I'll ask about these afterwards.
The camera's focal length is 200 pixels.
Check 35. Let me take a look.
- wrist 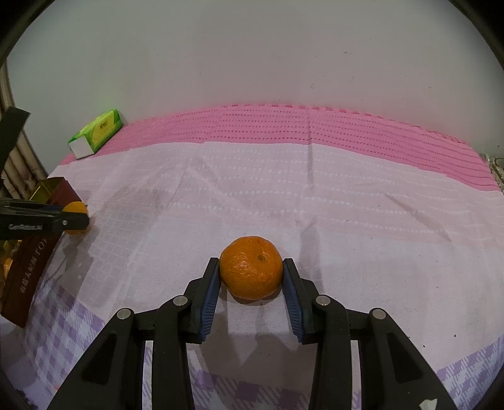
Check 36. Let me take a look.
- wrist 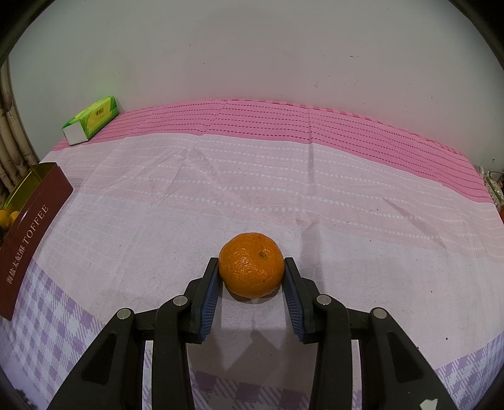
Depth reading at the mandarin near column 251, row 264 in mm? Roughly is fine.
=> about 102 millimeters
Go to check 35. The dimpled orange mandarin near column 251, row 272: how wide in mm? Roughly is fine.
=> about 37 millimeters
